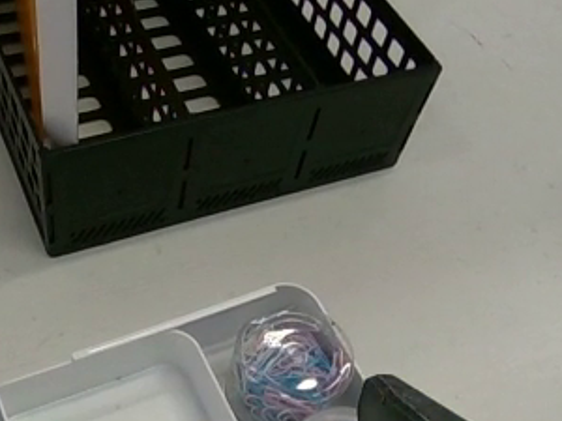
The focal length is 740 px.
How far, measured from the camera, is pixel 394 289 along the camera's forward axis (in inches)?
18.54

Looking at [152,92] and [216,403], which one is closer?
[216,403]

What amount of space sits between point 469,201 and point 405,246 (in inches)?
2.65

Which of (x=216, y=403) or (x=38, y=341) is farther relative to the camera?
(x=38, y=341)

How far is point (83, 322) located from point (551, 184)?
1.146 ft

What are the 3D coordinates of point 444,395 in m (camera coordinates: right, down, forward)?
(0.094, 0.107, 0.429)

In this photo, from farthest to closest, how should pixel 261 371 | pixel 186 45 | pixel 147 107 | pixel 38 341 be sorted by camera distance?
pixel 186 45 → pixel 147 107 → pixel 38 341 → pixel 261 371

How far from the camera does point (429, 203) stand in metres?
0.524

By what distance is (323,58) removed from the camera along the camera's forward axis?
22.39 inches

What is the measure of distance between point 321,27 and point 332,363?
287 millimetres

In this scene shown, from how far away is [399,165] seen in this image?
542mm

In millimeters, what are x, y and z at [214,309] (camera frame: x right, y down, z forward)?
(-35, 53, 385)

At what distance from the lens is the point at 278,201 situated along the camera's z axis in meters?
0.499

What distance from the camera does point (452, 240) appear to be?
0.507 metres

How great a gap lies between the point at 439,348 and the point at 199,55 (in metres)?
0.281

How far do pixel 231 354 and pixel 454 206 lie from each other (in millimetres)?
204

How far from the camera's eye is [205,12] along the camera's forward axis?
23.89 inches

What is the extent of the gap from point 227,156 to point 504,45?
31.8cm

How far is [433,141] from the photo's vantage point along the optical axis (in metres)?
0.566

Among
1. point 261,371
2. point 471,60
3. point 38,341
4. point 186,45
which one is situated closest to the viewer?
point 261,371

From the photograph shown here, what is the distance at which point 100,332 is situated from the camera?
408mm

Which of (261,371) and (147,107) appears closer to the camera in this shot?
(261,371)

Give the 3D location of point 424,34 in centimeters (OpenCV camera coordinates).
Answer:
(11.5, -14.2, 64.6)
